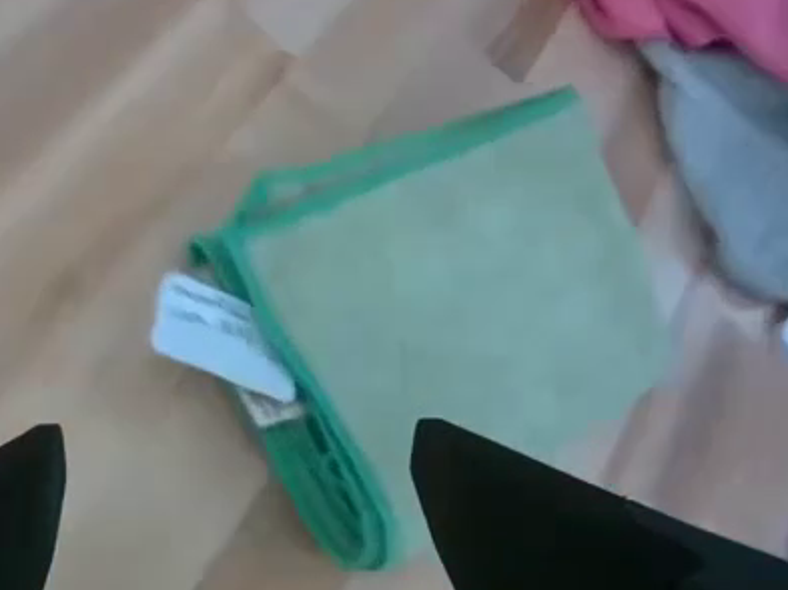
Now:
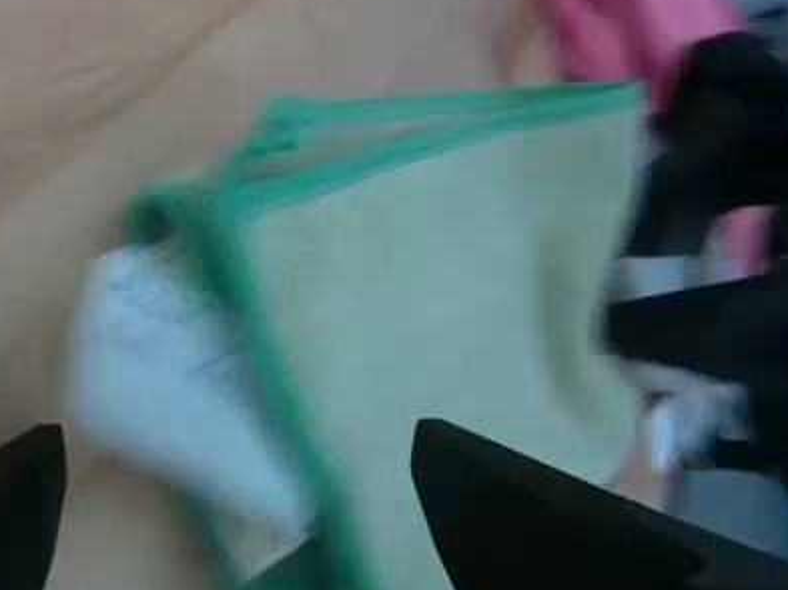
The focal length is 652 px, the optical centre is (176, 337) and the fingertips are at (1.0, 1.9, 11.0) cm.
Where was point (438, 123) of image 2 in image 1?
[396, 159]
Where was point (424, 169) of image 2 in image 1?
[391, 190]
